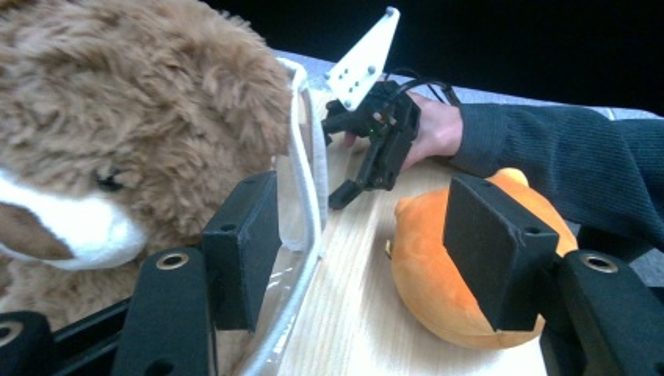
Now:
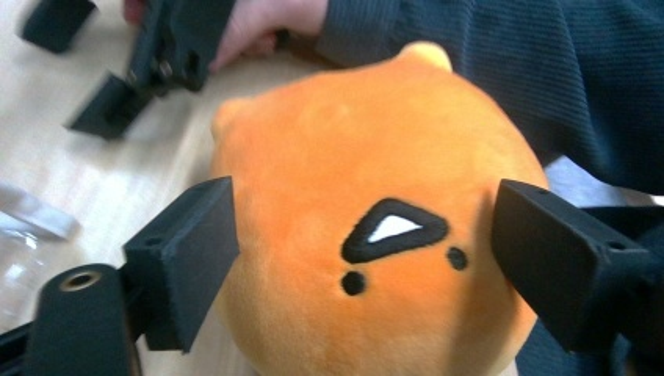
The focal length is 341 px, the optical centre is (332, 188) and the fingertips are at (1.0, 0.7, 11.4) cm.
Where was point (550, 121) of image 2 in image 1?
[623, 215]
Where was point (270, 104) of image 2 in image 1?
[428, 198]
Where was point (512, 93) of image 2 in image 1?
[591, 193]
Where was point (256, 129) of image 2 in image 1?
[422, 211]
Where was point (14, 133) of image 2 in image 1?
[295, 202]
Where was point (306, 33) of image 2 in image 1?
[446, 155]
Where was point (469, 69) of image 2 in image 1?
[556, 177]
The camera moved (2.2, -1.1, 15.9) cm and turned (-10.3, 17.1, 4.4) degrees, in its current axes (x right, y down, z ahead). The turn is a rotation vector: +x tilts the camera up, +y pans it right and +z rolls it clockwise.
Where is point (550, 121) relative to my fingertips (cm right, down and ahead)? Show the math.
Match in image 1: (623, 215)
Lens distortion: small
With the camera's turn undone = (623, 215) rotated by (10.3, -17.1, -4.4) degrees = (479, 139)
Parallax in x = 479 - 550 = -71 px
Pixels from centre = 479 - 332 = 147 px
Depth = (focal length * move right - pixels from centre * move ahead) / parallax = (341 * 2.2 - 147 * 15.9) / (-71) = (750.2 - 2337.3) / (-71) = -1587.1 / (-71) = 22.4 cm
Right of the camera ≈ 14.5 cm
Down from the camera ≈ -4.4 cm
Offset = (right, down, depth) - fingertips = (14.5, -4.4, 22.4) - (1.0, 0.7, 11.4) = (13.5, -5.1, 11.0) cm
Between the fingers? no
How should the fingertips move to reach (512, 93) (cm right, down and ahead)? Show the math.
Match in image 1: (591, 193)
Lens distortion: small
With the camera's turn undone = (591, 193) rotated by (10.3, -17.1, -4.4) degrees = (457, 121)
Parallax in x = 457 - 512 = -55 px
Pixels from centre = 457 - 332 = 125 px
Depth = (focal length * move right - pixels from centre * move ahead) / parallax = (341 * 2.2 - 125 * 15.9) / (-55) = (750.2 - 1987.5) / (-55) = -1237.3 / (-55) = 22.5 cm
Right of the camera = (x - centre x) * depth / focal length = (512 - 332) * 22.5 / 341 = 11.9 cm
Down from the camera = (y - centre y) * depth / focal length = (93 - 188) * 22.5 / 341 = -6.3 cm
Offset = (right, down, depth) - fingertips = (11.9, -6.3, 22.5) - (1.0, 0.7, 11.4) = (10.9, -7.0, 11.1) cm
Between the fingers? no
